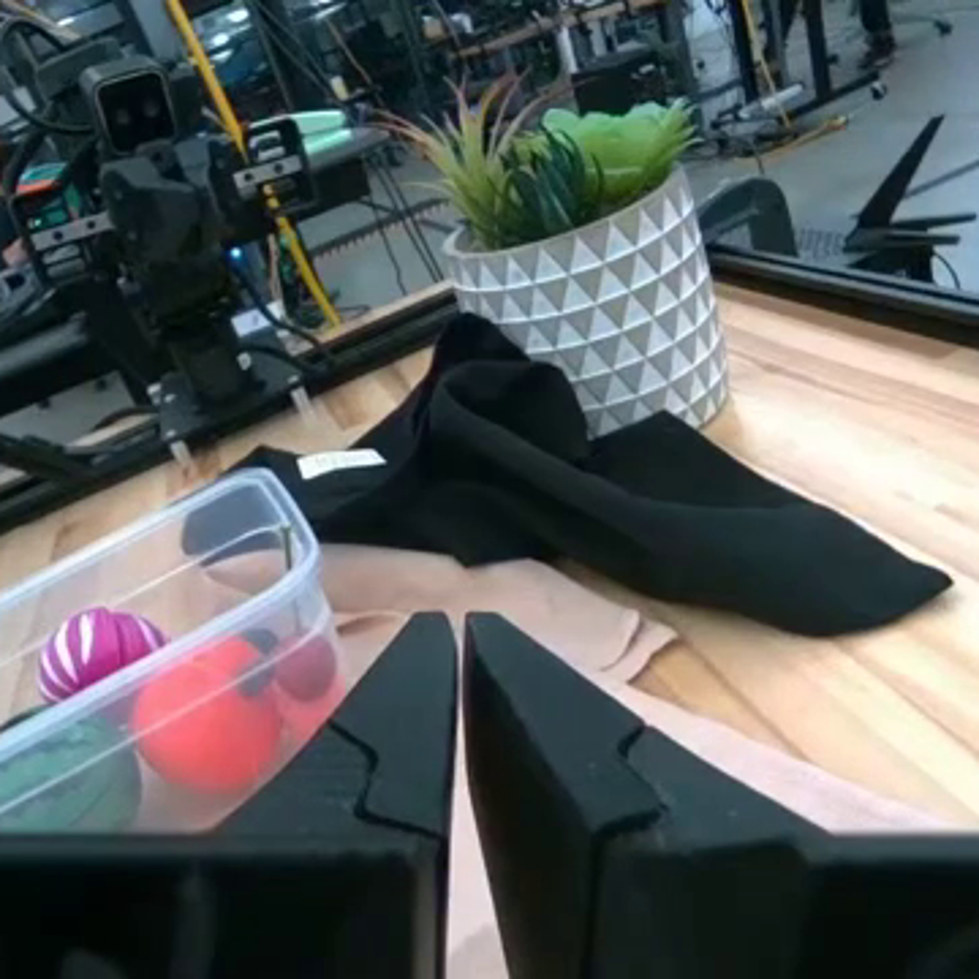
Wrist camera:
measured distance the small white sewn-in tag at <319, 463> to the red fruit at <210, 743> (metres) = 0.167
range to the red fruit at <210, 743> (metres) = 0.322
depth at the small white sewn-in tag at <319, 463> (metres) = 0.447
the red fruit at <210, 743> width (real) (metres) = 0.048
